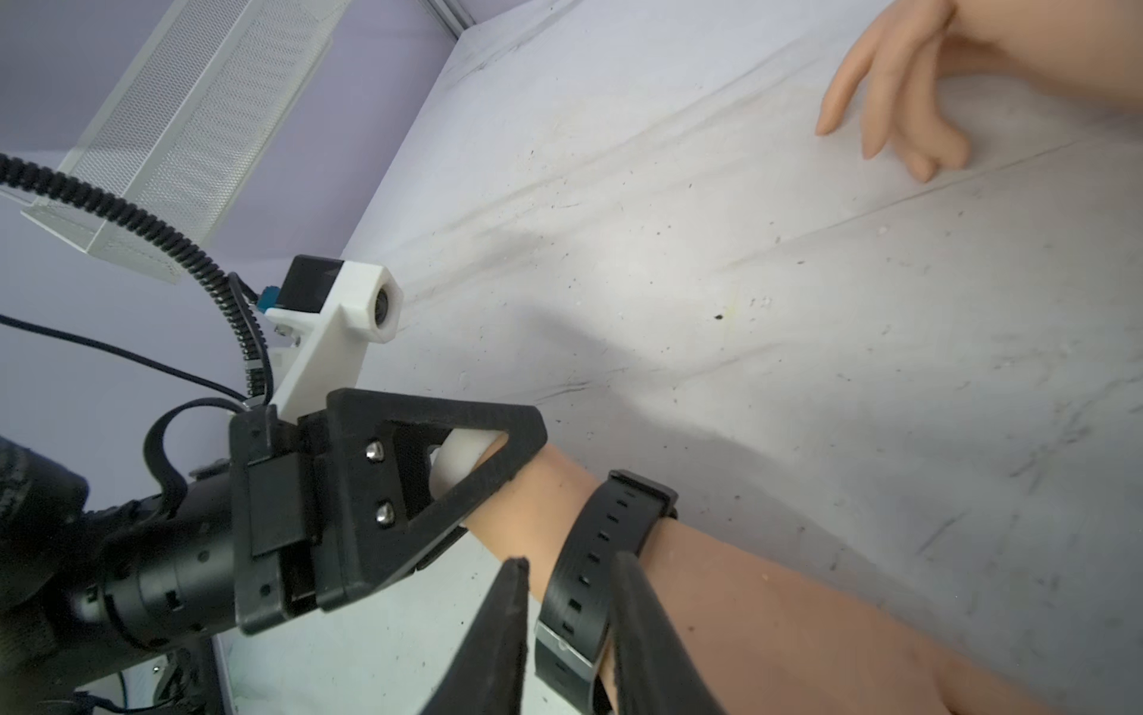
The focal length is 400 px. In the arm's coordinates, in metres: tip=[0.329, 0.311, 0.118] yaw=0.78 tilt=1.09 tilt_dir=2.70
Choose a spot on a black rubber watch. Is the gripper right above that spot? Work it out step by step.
Black rubber watch: at (628, 502)
Where the gripper would land: (696, 587)
Offset right in the picture: about -0.002 m
Offset up in the picture: about 0.023 m
Picture right, in the arm's axes = (cos(yaw), sin(yaw)) = (cos(0.78), sin(0.78)) = (0.711, 0.703)
Picture up, in the arm's axes = (-sin(yaw), cos(yaw)) = (-0.703, 0.711)
Move = offset right * picture right + offset up * picture up = -0.002 * (0.711, 0.703) + 0.023 * (-0.703, 0.711) = (-0.018, 0.015) m
Goal = tip + move = (0.329, 0.311) + (-0.018, 0.015) = (0.311, 0.326) m
Distance to move = sqrt((-0.018)^2 + 0.015^2) = 0.023 m
Lined up (within 0.02 m)? 0.023 >= 0.02, so no
